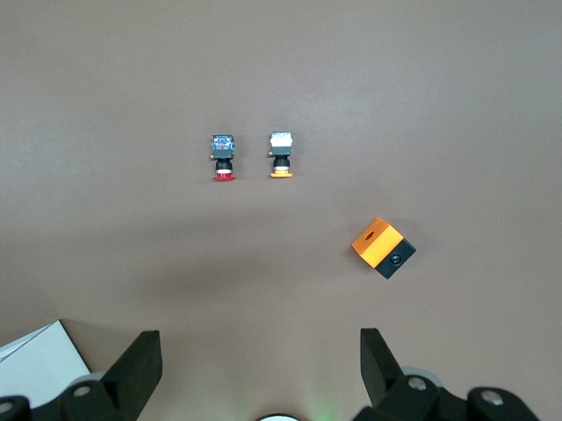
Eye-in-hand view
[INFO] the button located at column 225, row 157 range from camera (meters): 0.581
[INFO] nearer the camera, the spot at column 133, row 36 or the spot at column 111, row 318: spot at column 133, row 36
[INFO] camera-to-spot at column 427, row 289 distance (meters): 0.652
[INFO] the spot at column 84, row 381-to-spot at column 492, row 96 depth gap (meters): 0.477
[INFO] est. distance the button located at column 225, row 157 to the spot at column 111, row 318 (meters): 0.392
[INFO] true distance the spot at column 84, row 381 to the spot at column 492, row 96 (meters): 0.696
